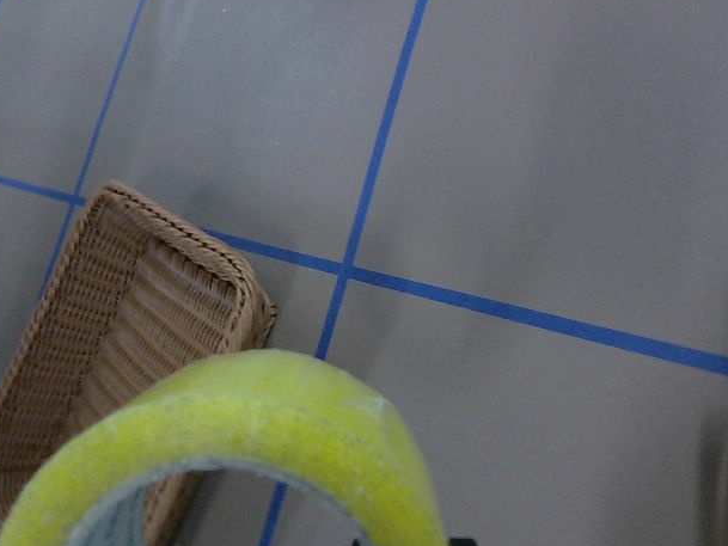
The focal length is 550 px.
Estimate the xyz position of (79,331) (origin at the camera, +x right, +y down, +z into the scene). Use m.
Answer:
(-0.281, 0.058, 0.546)

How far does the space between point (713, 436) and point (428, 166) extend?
0.249 meters

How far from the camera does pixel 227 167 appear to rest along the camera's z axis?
520 mm

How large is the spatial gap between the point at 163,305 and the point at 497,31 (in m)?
0.368

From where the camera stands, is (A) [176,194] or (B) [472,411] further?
(A) [176,194]

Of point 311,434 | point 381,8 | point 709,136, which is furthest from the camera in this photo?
point 381,8

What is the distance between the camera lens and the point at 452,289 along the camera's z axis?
38.4cm

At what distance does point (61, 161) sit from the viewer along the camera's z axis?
664 mm

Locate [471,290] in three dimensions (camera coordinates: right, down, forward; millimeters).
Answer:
(74, 12, 378)

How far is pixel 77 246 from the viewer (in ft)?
1.713

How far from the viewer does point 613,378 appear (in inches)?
12.73

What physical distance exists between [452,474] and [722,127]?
10.56 inches

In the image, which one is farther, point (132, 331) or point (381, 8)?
point (132, 331)

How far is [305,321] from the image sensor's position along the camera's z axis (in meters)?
0.439

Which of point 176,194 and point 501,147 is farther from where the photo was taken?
point 176,194

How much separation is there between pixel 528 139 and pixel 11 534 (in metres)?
0.361

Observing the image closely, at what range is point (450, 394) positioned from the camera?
36.9cm

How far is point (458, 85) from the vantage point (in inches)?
16.40

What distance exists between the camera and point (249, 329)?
15.76 inches

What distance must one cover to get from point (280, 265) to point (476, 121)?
19.5 centimetres

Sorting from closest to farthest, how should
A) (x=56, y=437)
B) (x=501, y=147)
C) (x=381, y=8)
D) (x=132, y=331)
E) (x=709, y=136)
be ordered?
1. (x=709, y=136)
2. (x=501, y=147)
3. (x=381, y=8)
4. (x=132, y=331)
5. (x=56, y=437)

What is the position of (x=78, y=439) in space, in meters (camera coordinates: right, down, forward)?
(-0.056, 0.032, 0.107)

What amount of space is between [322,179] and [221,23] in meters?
0.238
